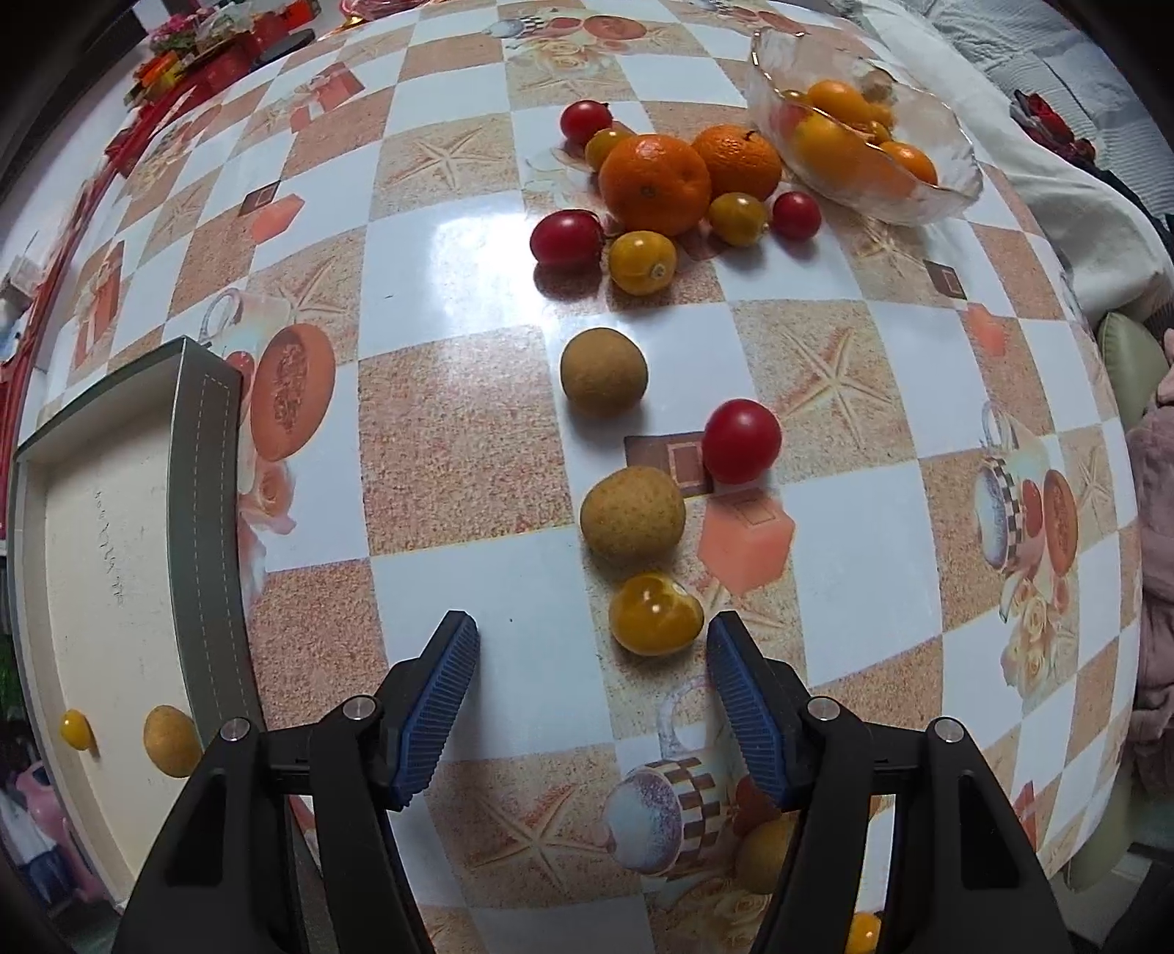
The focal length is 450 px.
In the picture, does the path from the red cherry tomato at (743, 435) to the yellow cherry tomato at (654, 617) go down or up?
Down
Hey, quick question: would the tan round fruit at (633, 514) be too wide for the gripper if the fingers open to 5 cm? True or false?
False
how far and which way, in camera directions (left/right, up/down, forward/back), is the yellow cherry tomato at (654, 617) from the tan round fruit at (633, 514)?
0.5 cm right; 2.5 cm down; 0.1 cm back
